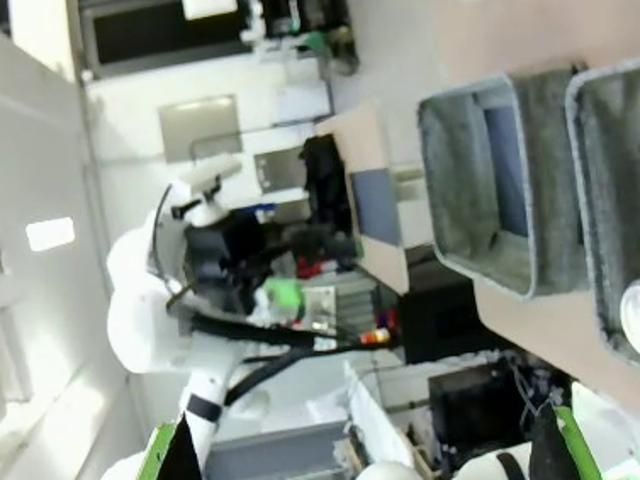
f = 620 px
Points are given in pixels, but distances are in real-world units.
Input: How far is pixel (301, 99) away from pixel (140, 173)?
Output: 1.65 metres
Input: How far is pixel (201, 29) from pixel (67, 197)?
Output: 2.04 metres
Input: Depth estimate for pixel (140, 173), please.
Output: 5.63 metres
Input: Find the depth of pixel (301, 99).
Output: 5.66 metres
